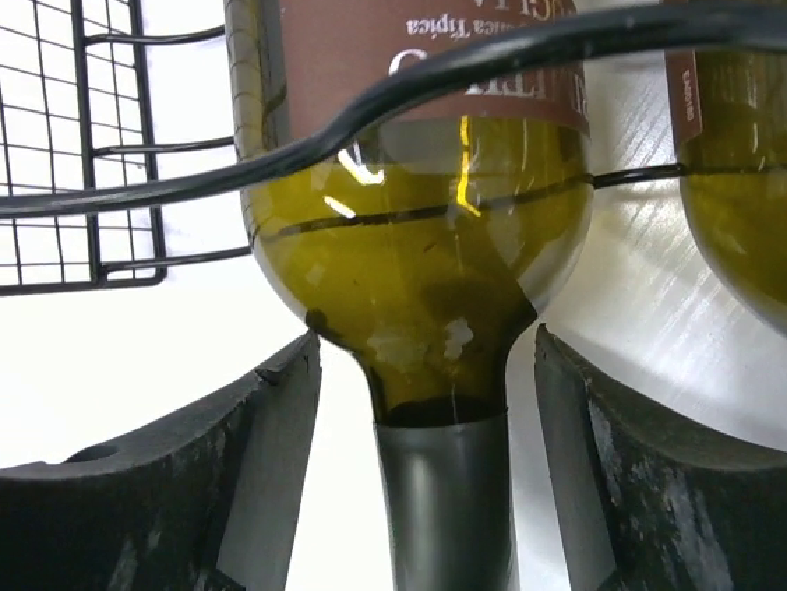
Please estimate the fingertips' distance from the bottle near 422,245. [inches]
2.6 inches
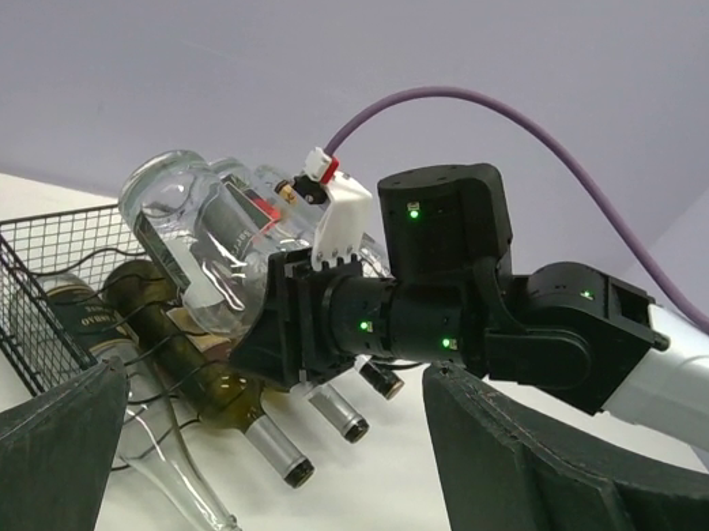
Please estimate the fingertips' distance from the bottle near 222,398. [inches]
14.2 inches
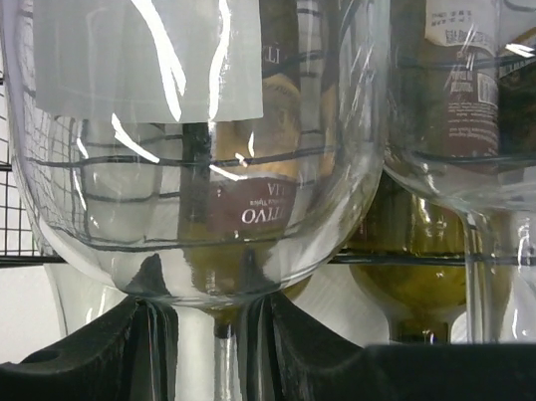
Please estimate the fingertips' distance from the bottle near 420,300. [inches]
4.2 inches
